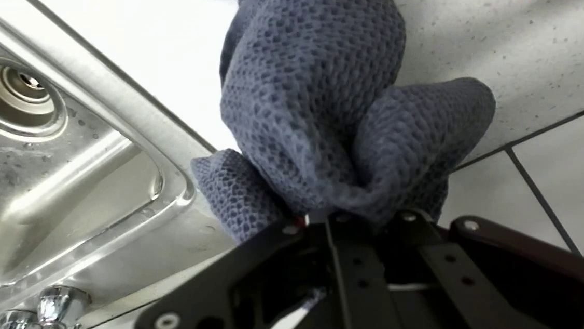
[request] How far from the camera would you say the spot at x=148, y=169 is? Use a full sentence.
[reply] The camera is separated from the spot at x=148, y=169 by 15.5 in.
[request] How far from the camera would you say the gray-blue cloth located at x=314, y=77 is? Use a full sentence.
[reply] The camera is separated from the gray-blue cloth located at x=314, y=77 by 5.1 in.
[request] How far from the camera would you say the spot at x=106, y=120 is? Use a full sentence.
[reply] The camera is separated from the spot at x=106, y=120 by 11.4 in.
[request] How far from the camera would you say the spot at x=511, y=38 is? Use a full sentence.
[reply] The camera is separated from the spot at x=511, y=38 by 9.8 in.
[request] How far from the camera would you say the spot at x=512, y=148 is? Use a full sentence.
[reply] The camera is separated from the spot at x=512, y=148 by 12.3 in.
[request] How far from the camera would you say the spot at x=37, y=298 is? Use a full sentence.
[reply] The camera is separated from the spot at x=37, y=298 by 18.4 in.
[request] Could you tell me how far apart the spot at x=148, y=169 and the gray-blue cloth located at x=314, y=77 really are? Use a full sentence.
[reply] The spot at x=148, y=169 and the gray-blue cloth located at x=314, y=77 are 12.3 in apart.
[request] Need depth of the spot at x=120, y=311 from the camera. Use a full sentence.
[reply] The distance from the camera to the spot at x=120, y=311 is 19.5 in.
